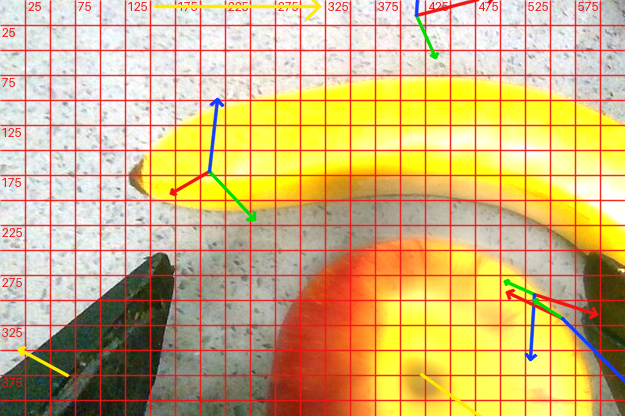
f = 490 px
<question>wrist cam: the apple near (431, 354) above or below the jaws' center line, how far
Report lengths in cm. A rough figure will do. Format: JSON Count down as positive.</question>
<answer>{"down_cm": 1}</answer>
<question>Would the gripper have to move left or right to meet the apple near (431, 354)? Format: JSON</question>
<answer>{"value": "right"}</answer>
